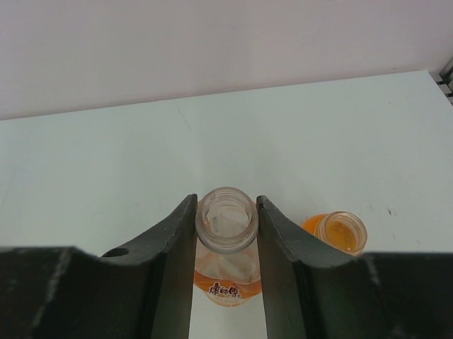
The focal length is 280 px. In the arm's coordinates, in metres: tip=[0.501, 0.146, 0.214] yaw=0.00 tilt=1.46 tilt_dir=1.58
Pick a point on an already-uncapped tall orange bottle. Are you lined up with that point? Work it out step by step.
Already-uncapped tall orange bottle: at (227, 261)
Going straight down, the gripper lands at: (227, 202)
Error right in the image ≈ 0.000 m
Error up in the image ≈ -0.028 m
Image right, in the arm's axes = (cos(yaw), sin(yaw)) = (cos(0.00), sin(0.00)) = (1.000, 0.000)
Image up, in the arm's axes = (-sin(yaw), cos(yaw)) = (0.000, 1.000)
Move = error right × image right + error up × image up = 0.000 × (1.000, 0.000) + (-0.028) × (0.000, 1.000) = (0.000, -0.028) m
New position = tip + move = (0.501, 0.146) + (0.000, -0.028) = (0.501, 0.118) m
Length of the move = √(0.000² + (-0.028)²) = 0.028 m
Lined up (within 0.02 m)? 0.028 ≥ 0.02, so no
